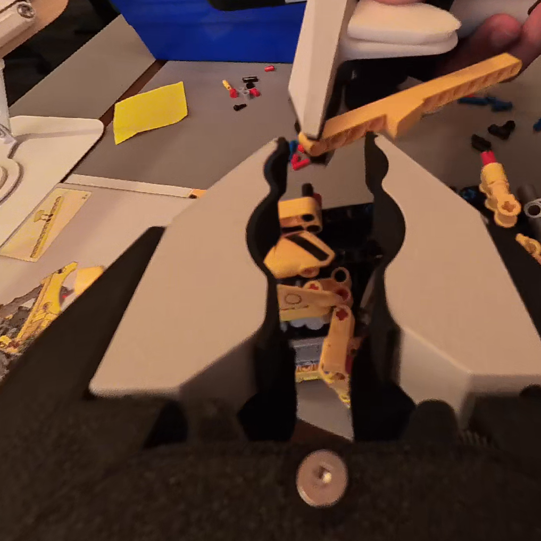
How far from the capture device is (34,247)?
0.39 meters

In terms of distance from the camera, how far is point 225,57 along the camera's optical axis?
46.3cm

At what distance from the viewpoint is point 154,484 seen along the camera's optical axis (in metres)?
0.06

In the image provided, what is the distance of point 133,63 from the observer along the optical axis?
1.756ft

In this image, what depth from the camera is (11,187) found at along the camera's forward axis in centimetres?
43.8

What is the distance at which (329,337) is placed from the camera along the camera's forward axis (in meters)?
0.17

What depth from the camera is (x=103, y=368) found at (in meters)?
0.07

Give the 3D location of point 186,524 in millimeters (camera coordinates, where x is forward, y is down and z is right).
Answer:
(55, 26, -8)

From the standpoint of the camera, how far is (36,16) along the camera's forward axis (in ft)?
1.12

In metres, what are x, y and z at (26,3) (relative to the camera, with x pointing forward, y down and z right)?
(0.335, -0.215, -0.191)

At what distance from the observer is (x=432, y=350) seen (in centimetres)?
6.9
